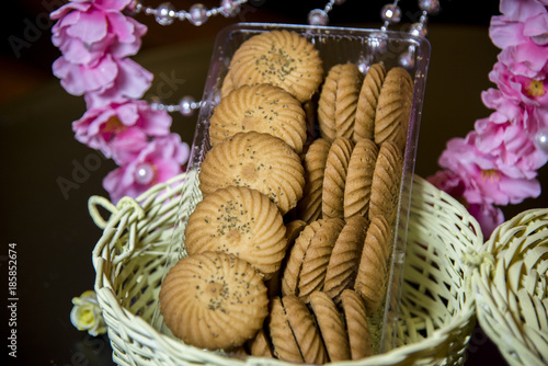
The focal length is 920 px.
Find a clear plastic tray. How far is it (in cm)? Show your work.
Pixel: (330, 56)
Edges: (310, 26), (379, 352)
Apparent span = sqrt((379 - 310)**2 + (352 - 26)**2) = 333 px
Real span ~ 19.8 cm
Distance from the camera = focal length * real span / apparent span = 920 * 19.8 / 333 = 54.7 cm
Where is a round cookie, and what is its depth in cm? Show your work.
Pixel: (214, 300)
Edges: (160, 293), (267, 309)
Apparent span = sqrt((267 - 160)**2 + (309 - 293)**2) = 108 px
Real span ~ 5.0 cm
Distance from the camera = focal length * real span / apparent span = 920 * 5.0 / 108 = 42.6 cm
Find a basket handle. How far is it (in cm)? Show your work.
Pixel: (111, 209)
Edges: (89, 210), (141, 207)
Apparent span = sqrt((141 - 89)**2 + (210 - 207)**2) = 52 px
Real span ~ 2.9 cm
Distance from the camera = focal length * real span / apparent span = 920 * 2.9 / 52 = 51.3 cm
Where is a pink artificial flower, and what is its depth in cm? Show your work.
Pixel: (484, 174)
Edges: (445, 150), (536, 196)
Apparent span = sqrt((536 - 445)**2 + (196 - 150)**2) = 102 px
Real span ~ 6.0 cm
Distance from the camera = focal length * real span / apparent span = 920 * 6.0 / 102 = 54.1 cm
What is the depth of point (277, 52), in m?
0.521
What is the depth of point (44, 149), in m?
0.610
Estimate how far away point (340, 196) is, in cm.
47.3
